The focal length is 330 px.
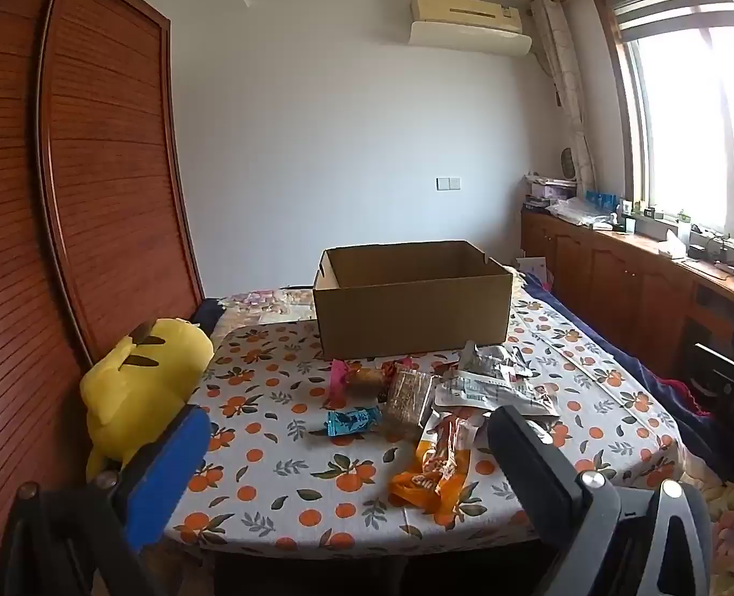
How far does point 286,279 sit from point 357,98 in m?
1.362

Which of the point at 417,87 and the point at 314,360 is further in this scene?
the point at 417,87

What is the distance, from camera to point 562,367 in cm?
43.8

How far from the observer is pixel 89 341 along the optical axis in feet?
1.904

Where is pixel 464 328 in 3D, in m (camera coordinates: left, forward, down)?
(-0.152, 0.503, 0.047)

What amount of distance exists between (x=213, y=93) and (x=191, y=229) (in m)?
0.997

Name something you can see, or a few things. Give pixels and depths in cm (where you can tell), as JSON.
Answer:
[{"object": "open cardboard box", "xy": [412, 301], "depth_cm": 47.6}, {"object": "tall wooden wardrobe", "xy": [29, 226]}, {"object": "blue wrapper", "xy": [353, 422], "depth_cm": 36.2}, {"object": "orange-print tablecloth", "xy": [267, 473], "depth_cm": 30.5}, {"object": "yellow plush toy", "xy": [143, 382], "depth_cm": 55.8}, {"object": "orange packet", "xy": [434, 473], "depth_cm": 27.7}]

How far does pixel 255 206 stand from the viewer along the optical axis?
2104 millimetres

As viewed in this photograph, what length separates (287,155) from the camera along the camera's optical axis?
2.003 m

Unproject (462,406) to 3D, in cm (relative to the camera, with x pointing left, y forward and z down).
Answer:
(-11.4, 36.7, 12.7)

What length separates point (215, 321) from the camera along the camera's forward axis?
1.142 meters

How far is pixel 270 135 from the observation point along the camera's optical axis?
1940 millimetres

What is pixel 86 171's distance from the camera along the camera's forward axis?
57.8 centimetres

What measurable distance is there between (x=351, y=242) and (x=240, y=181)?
885mm

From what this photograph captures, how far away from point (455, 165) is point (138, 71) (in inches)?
77.47

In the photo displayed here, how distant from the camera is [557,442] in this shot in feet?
1.010

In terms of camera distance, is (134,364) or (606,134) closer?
(134,364)

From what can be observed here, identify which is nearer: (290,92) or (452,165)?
(290,92)
